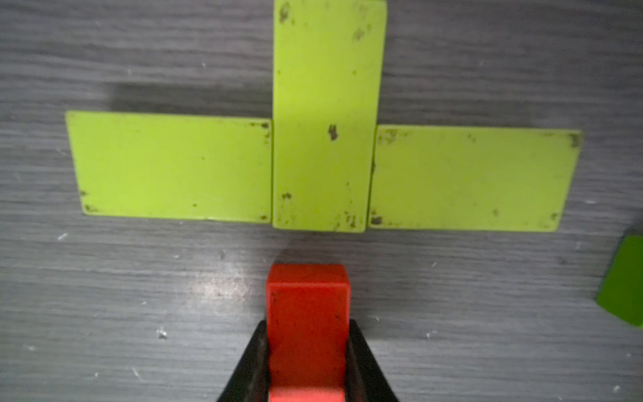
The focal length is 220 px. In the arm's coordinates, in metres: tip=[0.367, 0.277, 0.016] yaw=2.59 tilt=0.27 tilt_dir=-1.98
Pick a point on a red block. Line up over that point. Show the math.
Red block: pixel (308, 295)
Going straight down, the gripper lands at: (311, 331)
Error right in the image ~ 0.000 m
Error up in the image ~ 0.026 m
Image right, in the arm's axes = (cos(yaw), sin(yaw)) = (cos(2.59), sin(2.59)) = (-0.852, 0.524)
Image up, in the arm's axes = (-sin(yaw), cos(yaw)) = (-0.524, -0.852)
Move = error right * image right + error up * image up = 0.000 * (-0.852, 0.524) + 0.026 * (-0.524, -0.852) = (-0.014, -0.022) m
New position = tip + move = (0.367, 0.277) + (-0.014, -0.022) = (0.353, 0.255) m
Distance to move = sqrt((-0.014)**2 + (-0.022)**2) = 0.026 m
Lined up already (within 0.02 m)? 0.026 >= 0.02, so no
